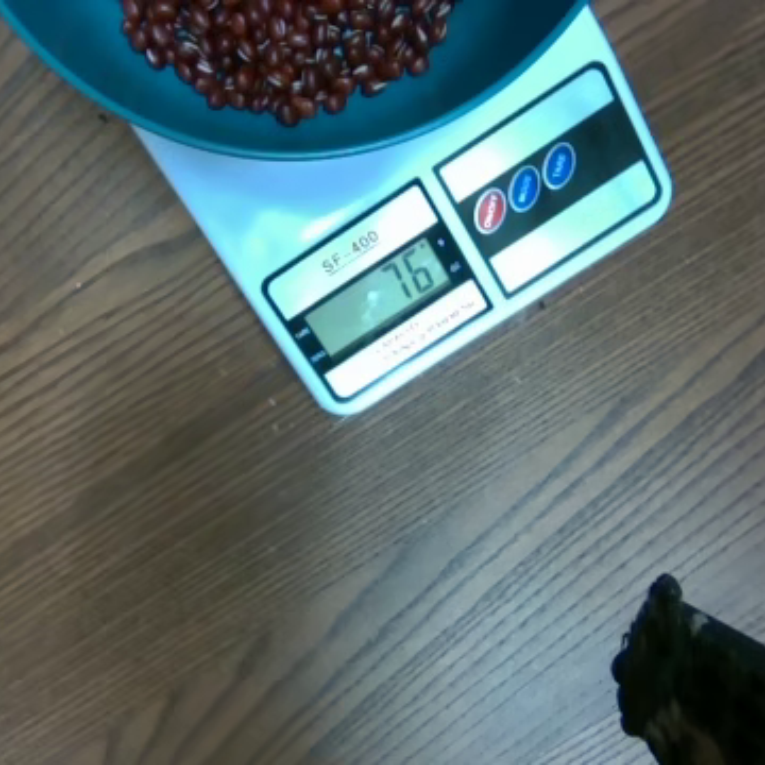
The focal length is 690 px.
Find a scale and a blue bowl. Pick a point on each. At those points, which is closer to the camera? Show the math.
Scale: pixel (392, 245), depth ≈ 24.8 cm
Blue bowl: pixel (506, 30), depth ≈ 18.8 cm
Comparison: 18.8 < 24.8
Closer: blue bowl
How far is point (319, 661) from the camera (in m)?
0.297
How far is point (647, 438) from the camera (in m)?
0.283
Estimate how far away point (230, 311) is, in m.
0.272
